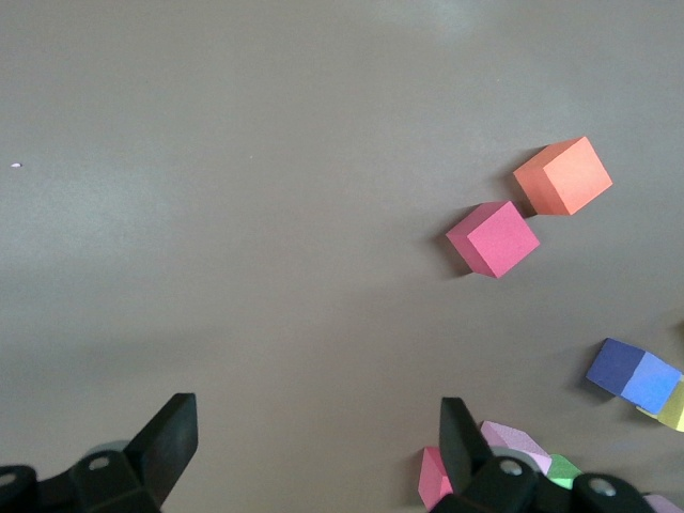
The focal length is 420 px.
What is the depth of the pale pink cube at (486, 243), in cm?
45.6
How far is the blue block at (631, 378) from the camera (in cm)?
49.4
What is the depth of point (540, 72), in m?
0.48
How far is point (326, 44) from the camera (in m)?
0.45
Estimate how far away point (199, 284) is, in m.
0.46
